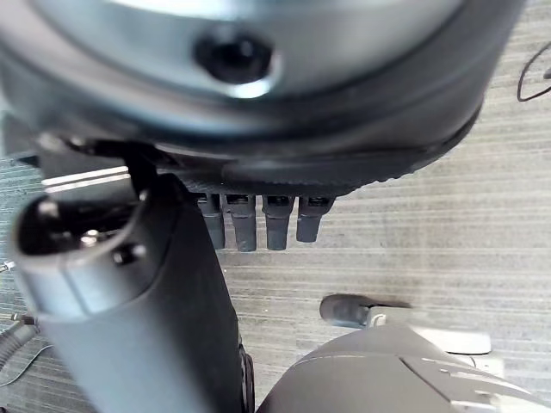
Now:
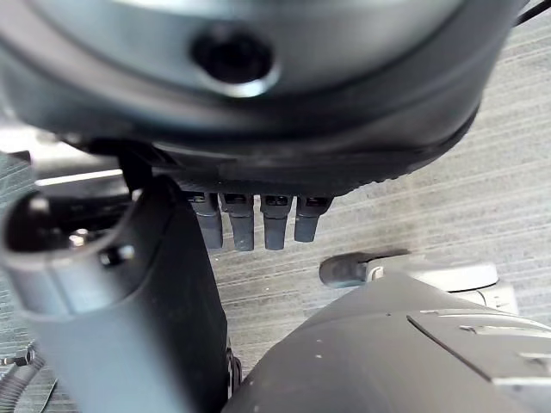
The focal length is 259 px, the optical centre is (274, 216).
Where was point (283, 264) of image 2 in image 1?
[286, 290]
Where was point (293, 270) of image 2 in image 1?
[294, 298]
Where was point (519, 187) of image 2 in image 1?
[527, 268]
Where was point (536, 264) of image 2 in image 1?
[533, 347]
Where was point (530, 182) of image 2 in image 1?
[539, 267]
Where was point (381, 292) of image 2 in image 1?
[383, 332]
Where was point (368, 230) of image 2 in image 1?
[376, 276]
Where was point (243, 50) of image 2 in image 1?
on the gripper
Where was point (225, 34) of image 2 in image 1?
on the gripper
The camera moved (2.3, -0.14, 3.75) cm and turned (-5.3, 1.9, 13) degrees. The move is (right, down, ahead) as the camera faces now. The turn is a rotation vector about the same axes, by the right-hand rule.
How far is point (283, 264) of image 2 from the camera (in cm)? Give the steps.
Same point in image 1: (286, 290)
Lens distortion: small
Corrected for the turn = (286, 290) rotated by (5.3, -1.9, -13) degrees = (291, 261)
Shift in x = 291 - 283 = 8 px, too small to triangulate
Depth by eye ≈ 64.5 cm
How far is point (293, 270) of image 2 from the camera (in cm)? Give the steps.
Same point in image 1: (294, 298)
Lens distortion: small
Corrected for the turn = (294, 298) rotated by (5.3, -1.9, -13) degrees = (300, 267)
Shift in x = 300 - 293 = 7 px, too small to triangulate
Depth by eye ≈ 64.0 cm
